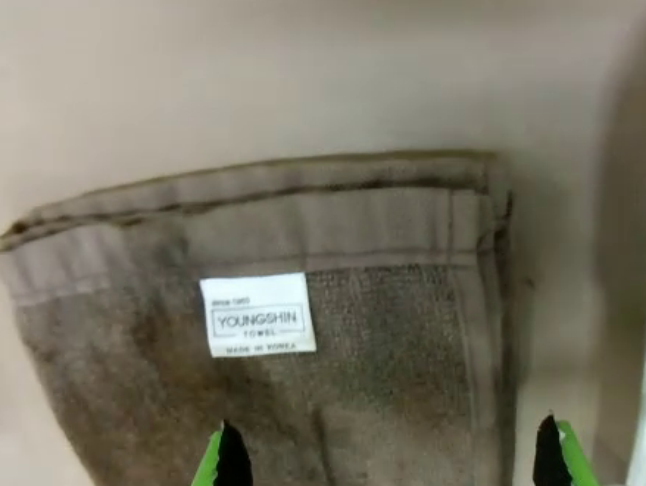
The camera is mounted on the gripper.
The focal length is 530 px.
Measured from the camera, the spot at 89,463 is 18.7 cm away.
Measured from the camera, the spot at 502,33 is 12.5 cm away.
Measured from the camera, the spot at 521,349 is 15.0 cm away.
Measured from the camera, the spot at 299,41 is 13.6 cm away.
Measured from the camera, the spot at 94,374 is 17.2 cm away.
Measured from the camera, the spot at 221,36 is 13.9 cm away.
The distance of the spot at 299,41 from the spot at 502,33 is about 5.3 cm.
